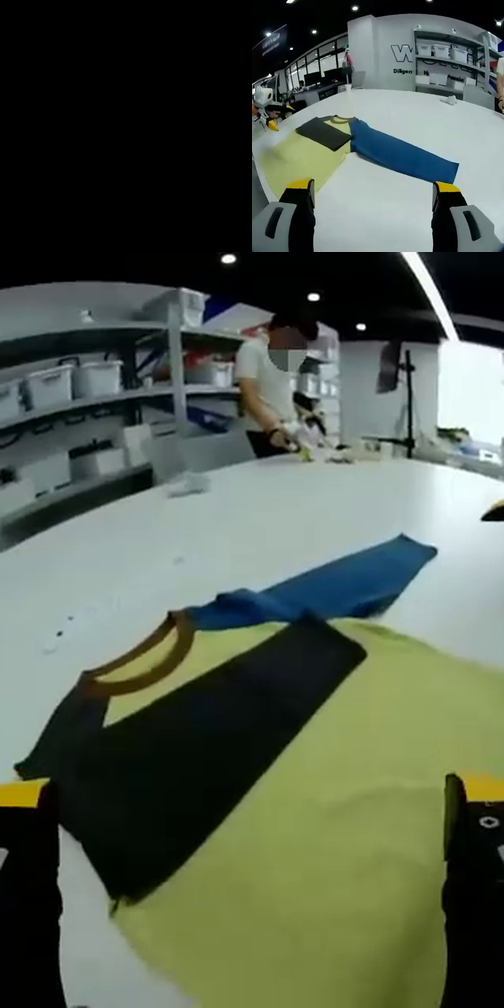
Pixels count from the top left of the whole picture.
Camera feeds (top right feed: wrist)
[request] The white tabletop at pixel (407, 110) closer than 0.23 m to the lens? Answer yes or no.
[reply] No
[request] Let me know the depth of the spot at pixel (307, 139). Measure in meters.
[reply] 0.37 m
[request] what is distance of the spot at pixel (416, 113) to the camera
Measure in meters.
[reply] 0.54 m
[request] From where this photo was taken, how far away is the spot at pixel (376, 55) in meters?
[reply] 2.33 m
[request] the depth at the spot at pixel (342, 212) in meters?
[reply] 0.16 m
